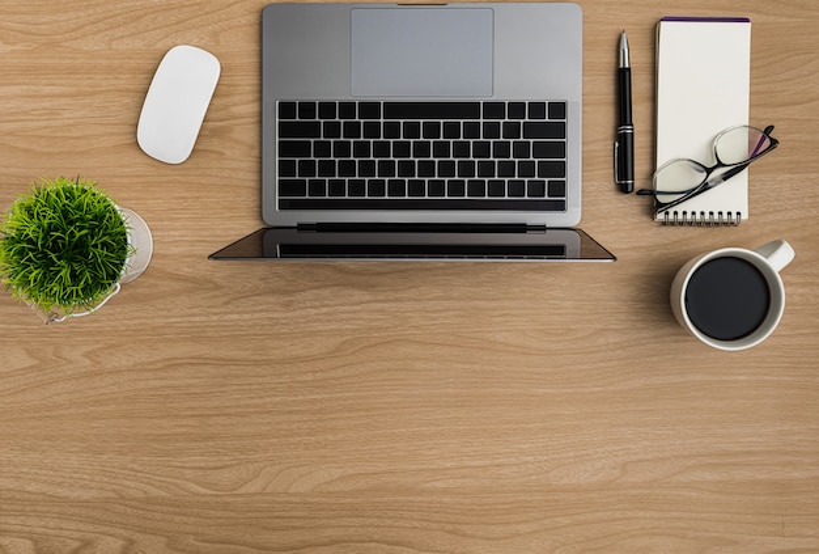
Depth estimate for the white computer mouse at (177, 104), please. In mm, please. Number only.

749

Please estimate how far the black pen at (624, 123) lies from the white coffee mug at (731, 295). In mm, please. Number only.

184

How far is the laptop keyboard at (421, 156) from me, looking through this camera? In mm, please. Number only.

744

What's the distance from my viewpoint to the white coffee mug at (731, 295)? In mm, please. Number only.

719

